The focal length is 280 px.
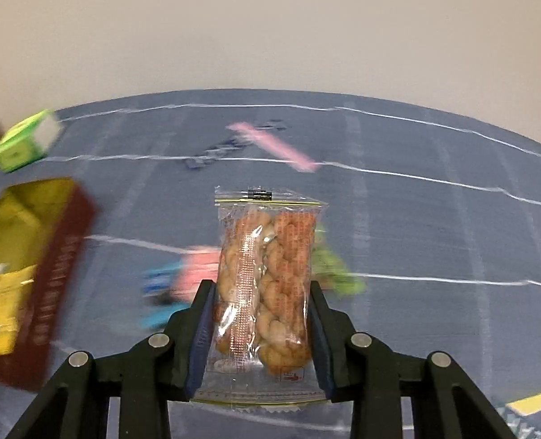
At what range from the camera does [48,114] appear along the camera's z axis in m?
0.380

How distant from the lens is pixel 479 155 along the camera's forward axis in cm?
30.4

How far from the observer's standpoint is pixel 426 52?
12.01 inches

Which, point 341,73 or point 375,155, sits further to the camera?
point 341,73

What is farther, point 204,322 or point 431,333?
point 431,333

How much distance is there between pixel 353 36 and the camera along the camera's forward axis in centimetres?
31.9

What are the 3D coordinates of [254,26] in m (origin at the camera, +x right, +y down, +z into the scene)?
(-0.020, -0.283, 0.334)

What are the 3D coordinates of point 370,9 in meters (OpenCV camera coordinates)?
(0.141, -0.288, 0.280)

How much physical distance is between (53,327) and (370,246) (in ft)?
1.036

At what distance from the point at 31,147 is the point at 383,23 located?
60.9cm

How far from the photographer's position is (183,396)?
0.205 ft

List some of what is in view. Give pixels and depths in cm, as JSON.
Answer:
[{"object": "twist bag", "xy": [264, 281], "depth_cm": 10.7}, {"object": "small sweets", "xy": [188, 277], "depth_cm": 20.4}]

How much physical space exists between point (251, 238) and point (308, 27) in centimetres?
35.4

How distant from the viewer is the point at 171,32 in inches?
13.83

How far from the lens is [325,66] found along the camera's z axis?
1.201 ft

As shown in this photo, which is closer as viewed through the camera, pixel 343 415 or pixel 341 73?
pixel 343 415

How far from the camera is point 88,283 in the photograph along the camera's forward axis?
225mm

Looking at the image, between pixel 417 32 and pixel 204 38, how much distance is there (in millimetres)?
323
